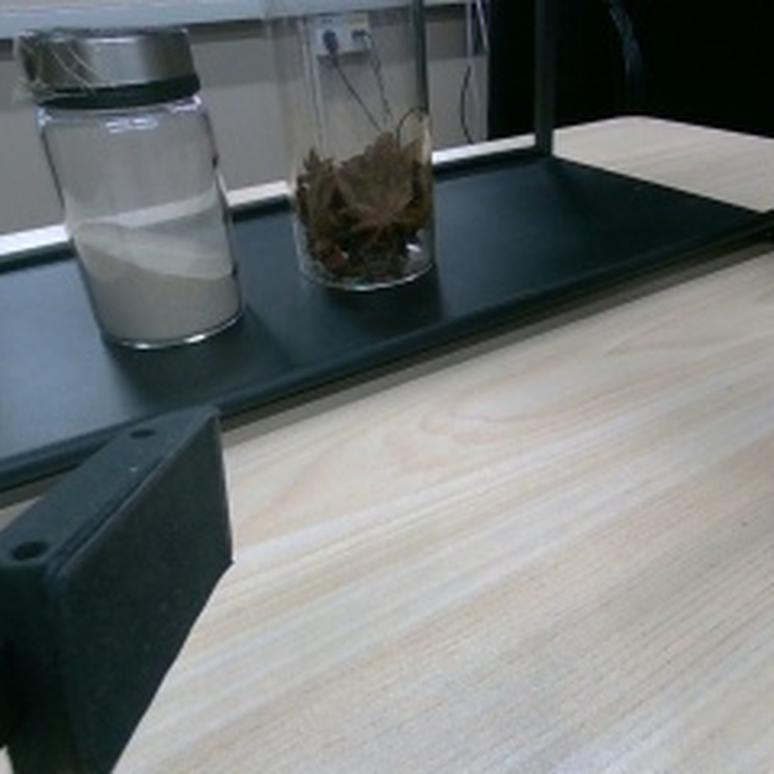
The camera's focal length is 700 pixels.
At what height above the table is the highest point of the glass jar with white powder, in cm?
about 11.4 cm
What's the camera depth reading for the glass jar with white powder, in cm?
about 22.9 cm
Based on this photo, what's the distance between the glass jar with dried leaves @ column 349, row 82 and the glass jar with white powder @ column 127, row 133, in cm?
about 8.5 cm
